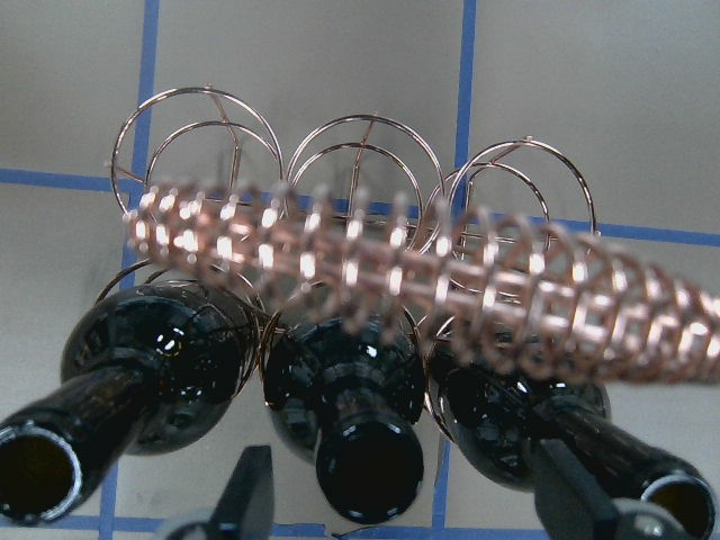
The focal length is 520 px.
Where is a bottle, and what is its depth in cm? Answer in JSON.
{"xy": [159, 357], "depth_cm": 18.5}
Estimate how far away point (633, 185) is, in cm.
40.8
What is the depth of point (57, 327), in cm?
36.3
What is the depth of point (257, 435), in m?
0.37
